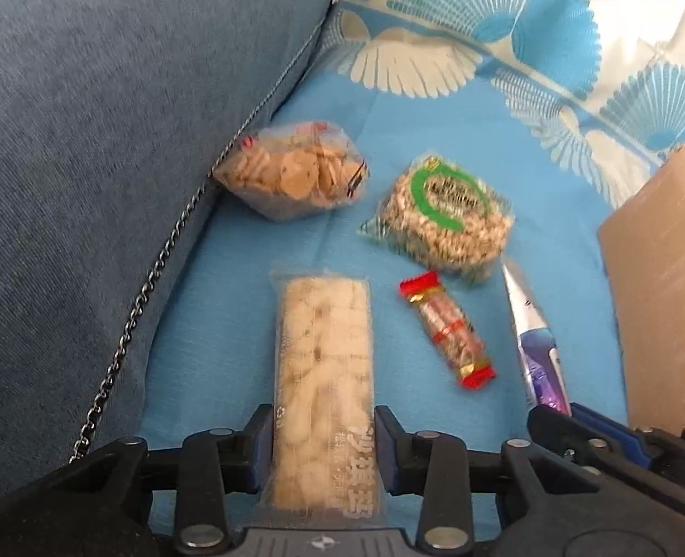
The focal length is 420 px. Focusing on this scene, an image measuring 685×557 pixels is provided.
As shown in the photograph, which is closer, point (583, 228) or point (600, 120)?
point (583, 228)

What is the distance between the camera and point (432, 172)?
0.264 m

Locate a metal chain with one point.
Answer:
(137, 304)

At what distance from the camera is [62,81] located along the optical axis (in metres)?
0.080

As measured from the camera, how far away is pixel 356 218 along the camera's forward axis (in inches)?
10.24

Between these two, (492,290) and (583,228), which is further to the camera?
(583,228)

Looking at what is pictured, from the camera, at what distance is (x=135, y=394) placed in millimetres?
159

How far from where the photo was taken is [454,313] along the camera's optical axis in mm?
222

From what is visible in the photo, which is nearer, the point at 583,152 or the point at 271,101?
the point at 271,101

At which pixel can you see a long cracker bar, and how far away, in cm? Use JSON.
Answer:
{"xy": [322, 383], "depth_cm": 14.8}

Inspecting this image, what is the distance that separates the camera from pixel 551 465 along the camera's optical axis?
0.264 ft

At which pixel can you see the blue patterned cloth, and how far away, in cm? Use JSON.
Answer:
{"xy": [239, 287], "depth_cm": 21.7}

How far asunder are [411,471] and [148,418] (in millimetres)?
128

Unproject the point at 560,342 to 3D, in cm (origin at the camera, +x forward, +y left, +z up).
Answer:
(25.0, -14.7, -4.0)

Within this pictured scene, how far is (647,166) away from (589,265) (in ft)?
1.030

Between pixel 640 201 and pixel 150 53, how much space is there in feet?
1.167

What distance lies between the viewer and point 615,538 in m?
0.048

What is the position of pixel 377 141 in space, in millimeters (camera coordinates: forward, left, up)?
(312, -28, 108)

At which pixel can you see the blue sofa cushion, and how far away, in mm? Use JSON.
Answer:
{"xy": [60, 137], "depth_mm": 82}

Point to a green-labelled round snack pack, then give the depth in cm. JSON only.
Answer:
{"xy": [442, 214], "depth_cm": 24.6}

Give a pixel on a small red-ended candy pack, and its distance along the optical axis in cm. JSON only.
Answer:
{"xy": [448, 332], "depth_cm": 21.7}

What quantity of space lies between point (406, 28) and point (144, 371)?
0.434 m

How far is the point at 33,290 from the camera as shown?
0.266ft
